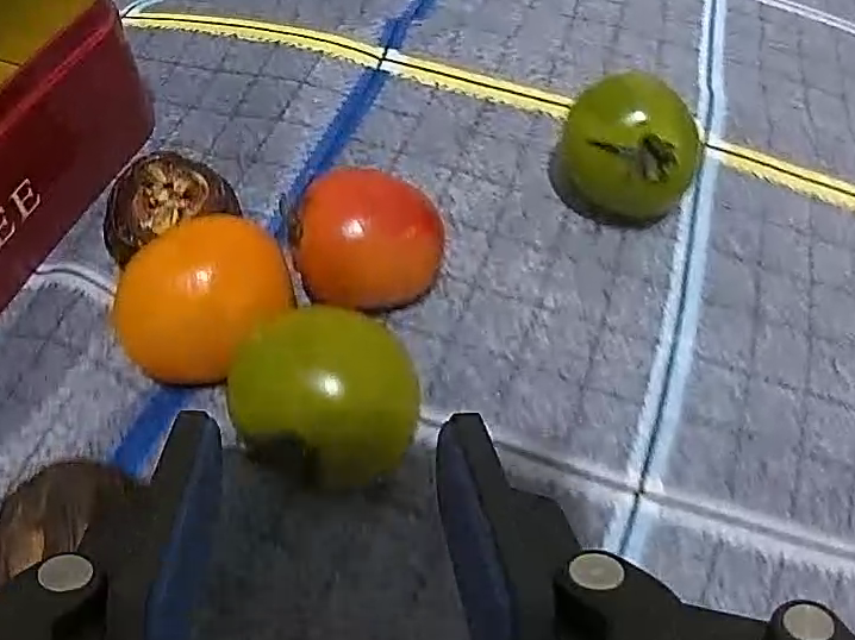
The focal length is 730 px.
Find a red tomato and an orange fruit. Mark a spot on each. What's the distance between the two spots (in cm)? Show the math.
Red tomato: pixel (367, 236), depth ≈ 15.6 cm
Orange fruit: pixel (188, 300), depth ≈ 14.6 cm
Offset in the image plane ≈ 3.9 cm
Depth offset = 15.6 - 14.6 = 1.0 cm
Straight-line distance = √(offset in the image plane² + depth offset²) = √(3.9² + 1.0²) = 4.0 cm
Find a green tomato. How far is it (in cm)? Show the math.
Position in the image: (320, 391)
Edges: (234, 356), (414, 429)
Span in the image = √((414 - 234)² + (429 - 356)²) = 194 px
Real span ≈ 3.6 cm
Depth = focal length × real span / span in the image = 730 × 3.6 / 194 = 13.5 cm
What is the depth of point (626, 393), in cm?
15.2
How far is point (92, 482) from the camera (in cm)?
12.3
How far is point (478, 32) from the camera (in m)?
0.24
